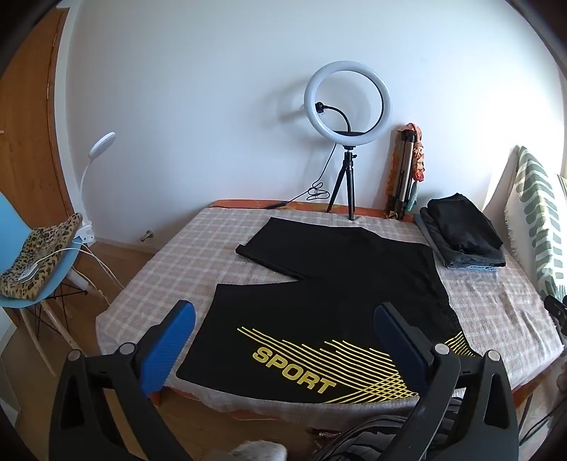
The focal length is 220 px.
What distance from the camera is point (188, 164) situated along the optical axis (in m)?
0.763

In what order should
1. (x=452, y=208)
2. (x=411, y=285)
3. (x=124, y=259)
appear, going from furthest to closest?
(x=124, y=259)
(x=452, y=208)
(x=411, y=285)

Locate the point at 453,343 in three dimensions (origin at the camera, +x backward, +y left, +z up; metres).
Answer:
(-0.266, -0.304, -0.185)

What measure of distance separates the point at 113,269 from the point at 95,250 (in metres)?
0.359

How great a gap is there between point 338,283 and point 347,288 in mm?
20

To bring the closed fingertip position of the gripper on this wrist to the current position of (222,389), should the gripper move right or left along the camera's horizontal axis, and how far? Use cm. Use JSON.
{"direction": "left", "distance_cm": 8.4}

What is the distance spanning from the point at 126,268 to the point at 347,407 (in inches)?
48.92

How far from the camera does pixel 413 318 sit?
32.0 centimetres

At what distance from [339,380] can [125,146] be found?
1.141 m

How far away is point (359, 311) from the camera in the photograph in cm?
34.3

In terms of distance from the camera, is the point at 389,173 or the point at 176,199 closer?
the point at 389,173

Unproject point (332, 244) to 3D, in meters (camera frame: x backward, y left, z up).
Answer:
(-0.512, -0.118, -0.010)

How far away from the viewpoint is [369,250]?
1.589ft

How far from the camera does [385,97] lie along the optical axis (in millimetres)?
449

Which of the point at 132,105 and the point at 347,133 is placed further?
the point at 132,105

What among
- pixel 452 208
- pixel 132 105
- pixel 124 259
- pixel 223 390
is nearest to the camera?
pixel 223 390

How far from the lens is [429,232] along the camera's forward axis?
0.530 m

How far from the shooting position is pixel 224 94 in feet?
1.937

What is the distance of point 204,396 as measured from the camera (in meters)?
0.265

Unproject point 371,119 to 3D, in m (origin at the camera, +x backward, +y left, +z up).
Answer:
(-0.563, -0.277, 0.376)

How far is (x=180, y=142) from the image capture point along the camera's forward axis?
28.13 inches

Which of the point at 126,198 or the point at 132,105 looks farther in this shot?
the point at 126,198

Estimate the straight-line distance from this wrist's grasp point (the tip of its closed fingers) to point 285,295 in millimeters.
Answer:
260

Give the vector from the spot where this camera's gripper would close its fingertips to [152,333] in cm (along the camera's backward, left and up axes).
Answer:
(5.7, 5.4, -0.4)

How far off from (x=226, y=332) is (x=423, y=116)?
0.793 metres

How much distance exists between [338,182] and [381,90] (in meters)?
0.315

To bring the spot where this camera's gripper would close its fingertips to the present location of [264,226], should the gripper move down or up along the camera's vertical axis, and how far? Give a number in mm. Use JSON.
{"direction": "up", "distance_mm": 72}
